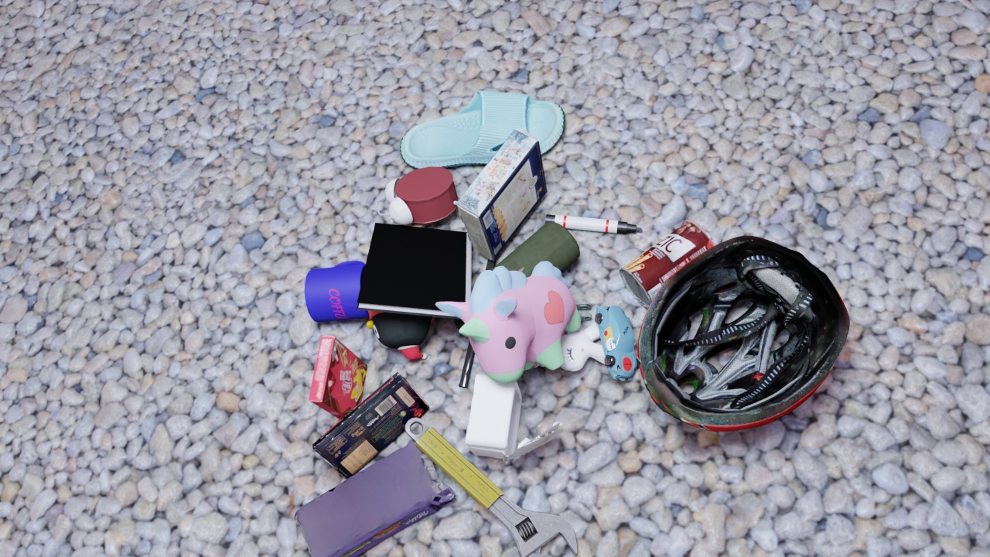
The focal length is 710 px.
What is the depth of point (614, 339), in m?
0.961
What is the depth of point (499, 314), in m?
0.854
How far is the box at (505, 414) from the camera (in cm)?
92.8
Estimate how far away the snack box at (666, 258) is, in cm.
100.2
